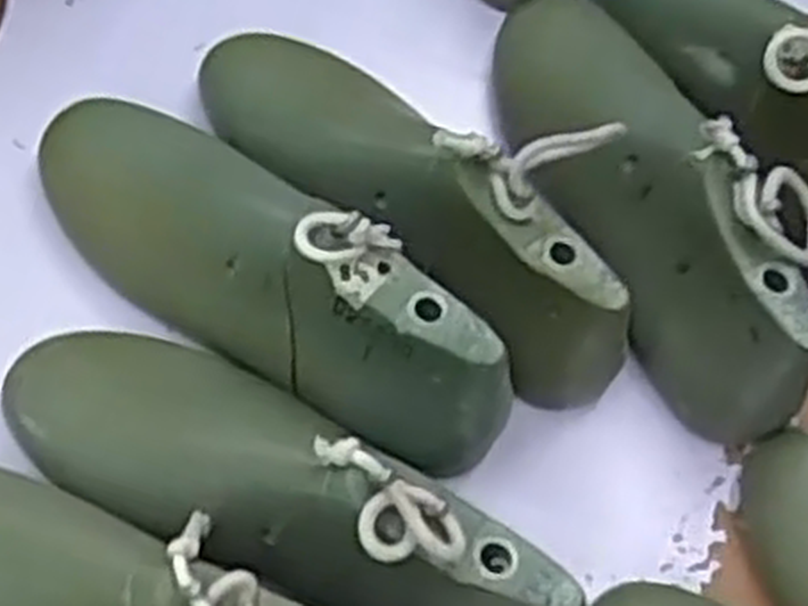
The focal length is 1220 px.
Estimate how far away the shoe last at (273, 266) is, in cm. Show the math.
Endpoints: (41, 137), (509, 411)
Real span ~ 23.7 cm
Span in pixels = sqrt((509 - 41)**2 + (411 - 137)**2) = 542 px
Distance from the camera = focal length * real span / span in pixels = 1220 * 23.7 / 542 = 53.3 cm
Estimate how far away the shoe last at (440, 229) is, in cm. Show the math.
Endpoints: (234, 35), (621, 370)
Real span ~ 23.8 cm
Span in pixels = sqrt((621 - 234)**2 + (370 - 35)**2) = 512 px
Distance from the camera = focal length * real span / span in pixels = 1220 * 23.8 / 512 = 56.7 cm
